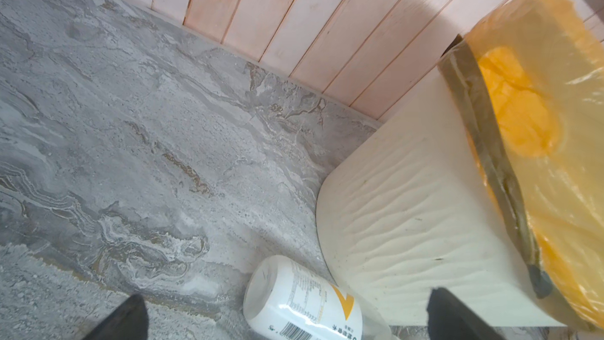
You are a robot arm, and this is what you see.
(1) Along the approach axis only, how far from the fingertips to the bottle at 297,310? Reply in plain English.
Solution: Along the gripper's pointing direction, the bottle at 297,310 lies ahead of the fingertips by 100 mm.
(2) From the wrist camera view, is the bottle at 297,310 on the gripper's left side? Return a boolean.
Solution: False
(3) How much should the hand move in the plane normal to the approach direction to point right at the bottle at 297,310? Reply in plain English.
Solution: To line the gripper up with the bottle at 297,310 in its own frame, it should move 10 mm right and 144 mm down.
